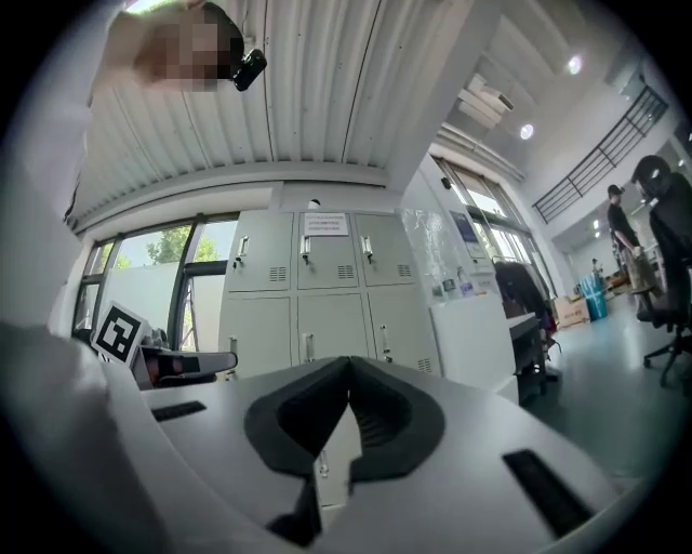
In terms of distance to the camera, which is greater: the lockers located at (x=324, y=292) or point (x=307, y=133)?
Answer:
Point (x=307, y=133).
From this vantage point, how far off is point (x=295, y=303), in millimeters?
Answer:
~624 millimeters.
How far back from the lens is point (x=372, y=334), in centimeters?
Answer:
~63.0 centimeters.
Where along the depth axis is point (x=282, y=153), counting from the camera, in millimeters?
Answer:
~1357 millimeters.
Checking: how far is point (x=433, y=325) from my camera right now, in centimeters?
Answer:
~71.5 centimeters.
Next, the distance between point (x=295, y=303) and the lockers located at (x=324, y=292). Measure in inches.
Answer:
~4.9 inches.
